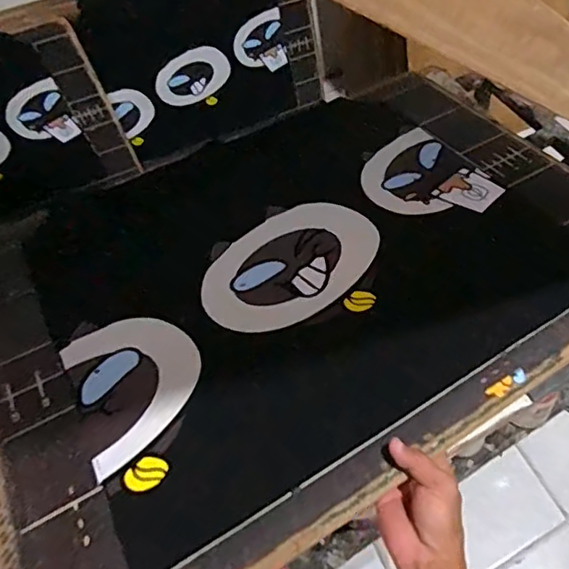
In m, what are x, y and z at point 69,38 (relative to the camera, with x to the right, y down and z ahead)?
(-0.630, -0.743, 1.736)

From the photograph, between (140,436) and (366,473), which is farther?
(140,436)

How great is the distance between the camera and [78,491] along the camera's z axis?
55.5 centimetres

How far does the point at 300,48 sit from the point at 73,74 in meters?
0.725

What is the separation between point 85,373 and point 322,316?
0.841 feet

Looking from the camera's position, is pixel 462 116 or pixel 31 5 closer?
pixel 462 116

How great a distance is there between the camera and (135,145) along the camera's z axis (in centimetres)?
198.1

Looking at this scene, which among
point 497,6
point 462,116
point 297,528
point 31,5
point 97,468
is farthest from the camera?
point 31,5

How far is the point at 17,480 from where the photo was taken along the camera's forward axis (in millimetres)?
571

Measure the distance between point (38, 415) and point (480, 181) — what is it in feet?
2.014

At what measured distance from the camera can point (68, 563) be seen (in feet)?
1.694

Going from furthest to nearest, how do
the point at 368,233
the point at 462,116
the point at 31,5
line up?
1. the point at 31,5
2. the point at 462,116
3. the point at 368,233

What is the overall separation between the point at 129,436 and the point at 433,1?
499 mm

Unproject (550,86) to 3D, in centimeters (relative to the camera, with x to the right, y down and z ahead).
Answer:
(13.6, -10.1, 26.6)

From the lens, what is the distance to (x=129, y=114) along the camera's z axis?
6.276ft

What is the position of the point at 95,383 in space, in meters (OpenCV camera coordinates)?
(-0.189, 0.098, 0.638)

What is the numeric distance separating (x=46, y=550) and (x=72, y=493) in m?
0.045

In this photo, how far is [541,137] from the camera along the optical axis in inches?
36.49

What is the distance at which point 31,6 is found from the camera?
1.673m

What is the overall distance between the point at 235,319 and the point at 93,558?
0.848 ft

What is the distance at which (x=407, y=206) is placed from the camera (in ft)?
2.530

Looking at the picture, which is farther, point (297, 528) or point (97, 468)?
point (97, 468)

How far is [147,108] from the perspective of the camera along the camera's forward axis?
6.303 ft
